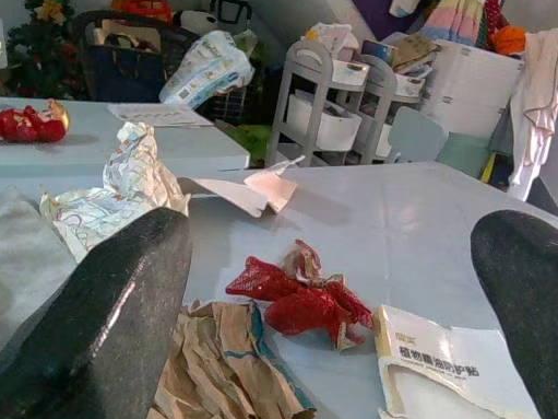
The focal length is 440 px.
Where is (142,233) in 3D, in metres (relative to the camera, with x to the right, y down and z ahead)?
(-0.026, 0.004, 0.084)

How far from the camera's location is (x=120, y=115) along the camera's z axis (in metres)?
1.377

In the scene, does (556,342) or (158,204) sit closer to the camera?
(556,342)

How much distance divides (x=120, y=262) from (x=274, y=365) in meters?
0.193

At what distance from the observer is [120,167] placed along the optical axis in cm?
35.1

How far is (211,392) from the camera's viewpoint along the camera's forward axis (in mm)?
202

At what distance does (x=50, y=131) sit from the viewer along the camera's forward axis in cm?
106.4

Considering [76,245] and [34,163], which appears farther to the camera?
[34,163]

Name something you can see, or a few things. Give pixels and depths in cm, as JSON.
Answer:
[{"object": "torn white printed paper", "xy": [444, 360], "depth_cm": 28.7}, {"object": "red wrapper", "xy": [296, 298], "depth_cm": 27.2}]

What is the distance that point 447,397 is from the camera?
0.259 meters

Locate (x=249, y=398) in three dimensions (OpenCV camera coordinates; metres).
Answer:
(-0.014, 0.090, 0.216)

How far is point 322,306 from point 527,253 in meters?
0.196

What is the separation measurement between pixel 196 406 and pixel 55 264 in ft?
0.459

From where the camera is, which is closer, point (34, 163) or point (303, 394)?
point (303, 394)

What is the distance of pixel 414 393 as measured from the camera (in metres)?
0.254

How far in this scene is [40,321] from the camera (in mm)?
64

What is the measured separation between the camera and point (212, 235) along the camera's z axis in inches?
14.78

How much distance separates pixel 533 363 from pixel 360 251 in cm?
33.7
